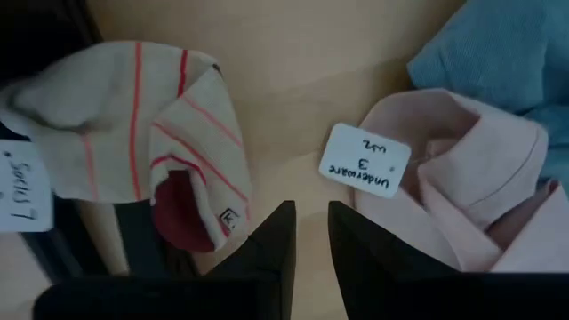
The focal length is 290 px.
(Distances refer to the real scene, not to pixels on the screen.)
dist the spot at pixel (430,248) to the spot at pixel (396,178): 2 inches
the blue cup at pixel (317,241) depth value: Not found
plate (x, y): Plate not visible
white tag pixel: (364,160)
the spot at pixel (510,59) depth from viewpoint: 5 inches
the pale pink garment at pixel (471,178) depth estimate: 6 inches
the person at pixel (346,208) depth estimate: Not in frame
